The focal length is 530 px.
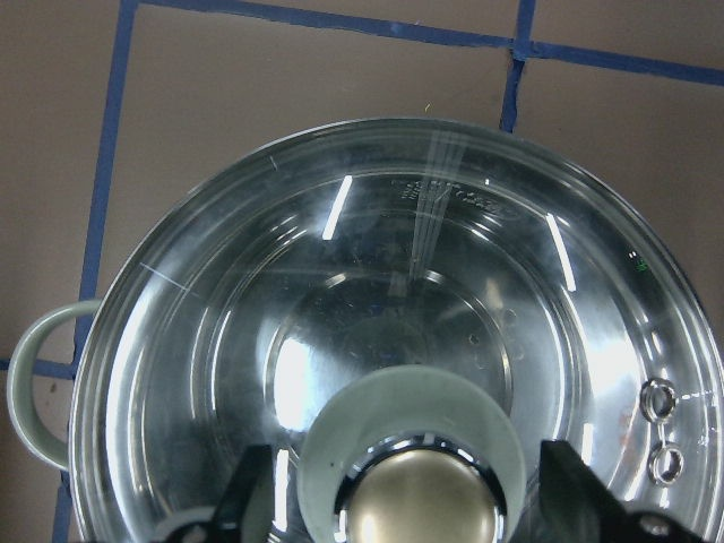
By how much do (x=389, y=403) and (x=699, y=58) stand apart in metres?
0.315

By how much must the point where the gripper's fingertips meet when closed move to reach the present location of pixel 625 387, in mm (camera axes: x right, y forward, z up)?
(96, 57, 10)

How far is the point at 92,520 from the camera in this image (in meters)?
0.196

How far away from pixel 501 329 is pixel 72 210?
267mm

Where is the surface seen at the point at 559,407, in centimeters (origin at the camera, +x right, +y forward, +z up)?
(9.4, 25.5, -6.6)

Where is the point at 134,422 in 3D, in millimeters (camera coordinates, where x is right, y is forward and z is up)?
(-92, 210, -60)

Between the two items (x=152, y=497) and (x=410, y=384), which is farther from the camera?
(x=152, y=497)

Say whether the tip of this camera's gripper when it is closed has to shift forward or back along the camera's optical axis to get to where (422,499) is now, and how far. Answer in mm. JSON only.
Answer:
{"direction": "back", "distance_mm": 27}

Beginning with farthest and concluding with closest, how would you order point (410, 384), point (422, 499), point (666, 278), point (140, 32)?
point (140, 32), point (666, 278), point (410, 384), point (422, 499)

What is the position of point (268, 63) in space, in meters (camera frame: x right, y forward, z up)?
(-0.059, 0.325, 0.128)

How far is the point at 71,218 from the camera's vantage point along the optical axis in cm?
32.7

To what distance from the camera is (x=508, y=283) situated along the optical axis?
25.9 cm

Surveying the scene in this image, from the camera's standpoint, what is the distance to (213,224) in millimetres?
203

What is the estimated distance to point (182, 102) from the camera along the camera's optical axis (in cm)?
32.5

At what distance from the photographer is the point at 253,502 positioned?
0.125 m

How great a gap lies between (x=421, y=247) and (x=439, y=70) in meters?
0.127

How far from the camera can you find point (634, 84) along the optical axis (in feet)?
1.067

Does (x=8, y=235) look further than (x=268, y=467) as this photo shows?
Yes

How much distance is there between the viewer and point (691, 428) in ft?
0.643

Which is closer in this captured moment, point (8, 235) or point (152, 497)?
point (152, 497)

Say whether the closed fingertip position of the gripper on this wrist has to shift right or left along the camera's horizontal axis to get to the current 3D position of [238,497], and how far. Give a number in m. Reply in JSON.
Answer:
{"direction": "left", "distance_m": 0.041}

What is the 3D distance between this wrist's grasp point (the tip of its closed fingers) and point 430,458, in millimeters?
28

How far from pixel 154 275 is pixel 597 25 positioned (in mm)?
299

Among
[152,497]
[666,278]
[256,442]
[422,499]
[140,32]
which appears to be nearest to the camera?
[422,499]

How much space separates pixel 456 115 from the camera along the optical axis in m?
0.325

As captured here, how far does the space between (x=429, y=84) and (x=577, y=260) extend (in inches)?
6.50

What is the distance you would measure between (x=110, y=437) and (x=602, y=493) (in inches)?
6.87
